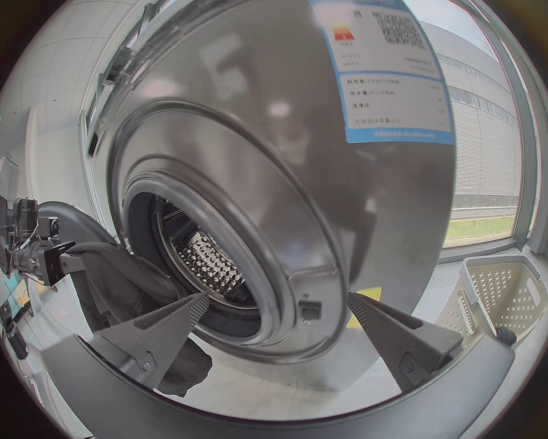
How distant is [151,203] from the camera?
0.229 m

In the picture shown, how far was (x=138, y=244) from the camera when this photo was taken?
23.3 centimetres

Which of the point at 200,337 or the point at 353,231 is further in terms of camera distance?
the point at 200,337

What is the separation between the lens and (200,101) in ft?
0.243

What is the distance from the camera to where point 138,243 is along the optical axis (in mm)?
231

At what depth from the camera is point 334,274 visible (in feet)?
0.306

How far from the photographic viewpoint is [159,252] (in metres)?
0.293

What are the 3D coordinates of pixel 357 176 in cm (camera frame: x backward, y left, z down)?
(-6.6, -4.0, -2.1)

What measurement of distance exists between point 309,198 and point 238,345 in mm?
312

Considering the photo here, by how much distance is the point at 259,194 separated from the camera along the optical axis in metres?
0.091

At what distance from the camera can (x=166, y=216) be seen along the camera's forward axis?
0.312m

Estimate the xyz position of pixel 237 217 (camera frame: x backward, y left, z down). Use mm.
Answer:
(-108, 28, -1)

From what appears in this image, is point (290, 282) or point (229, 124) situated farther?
point (290, 282)

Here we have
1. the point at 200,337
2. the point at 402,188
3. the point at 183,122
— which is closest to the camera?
the point at 402,188

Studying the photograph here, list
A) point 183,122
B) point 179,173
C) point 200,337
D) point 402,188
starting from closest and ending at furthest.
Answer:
point 402,188 < point 183,122 < point 179,173 < point 200,337

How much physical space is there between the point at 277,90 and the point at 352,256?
10.1 centimetres

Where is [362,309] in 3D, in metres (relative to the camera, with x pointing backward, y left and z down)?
(-0.077, -0.056, 0.058)

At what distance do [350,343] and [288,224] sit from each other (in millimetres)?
150

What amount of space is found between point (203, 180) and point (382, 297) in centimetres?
15.9

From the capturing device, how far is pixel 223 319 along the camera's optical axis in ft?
0.927

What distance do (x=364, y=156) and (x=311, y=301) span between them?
11.5 cm

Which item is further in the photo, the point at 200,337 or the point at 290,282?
the point at 200,337

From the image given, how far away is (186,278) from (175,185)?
0.312m
